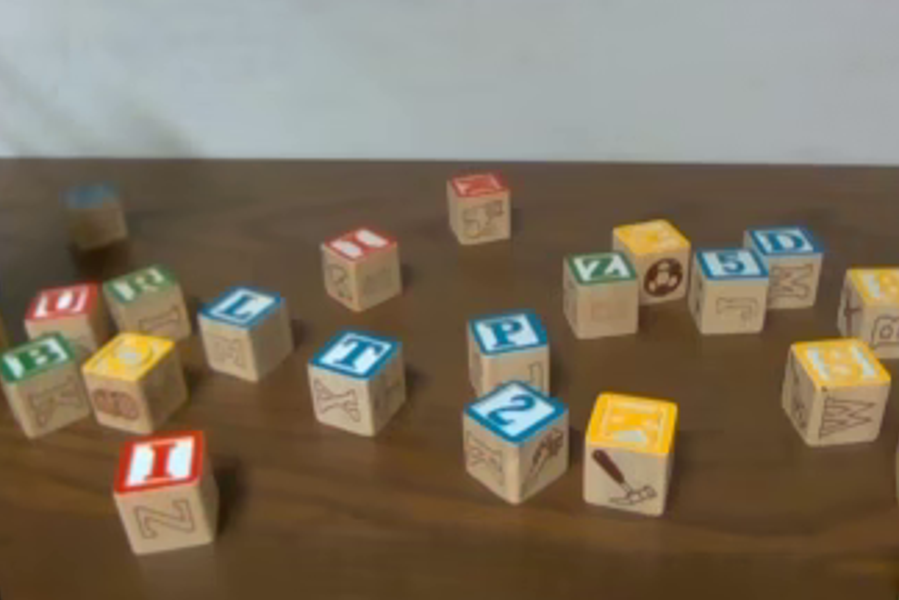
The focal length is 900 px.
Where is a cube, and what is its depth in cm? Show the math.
Pixel: (517, 420)
Edge pixels: (516, 384), (516, 501)
Apparent span = 501 - 384 = 117 px
Actual span ≈ 4.4 cm
Depth = focal length · actual span / apparent span = 900 · 4.4 / 117 = 33.8 cm
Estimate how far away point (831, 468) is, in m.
0.351
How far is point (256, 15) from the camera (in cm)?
60.1
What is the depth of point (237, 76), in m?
0.626
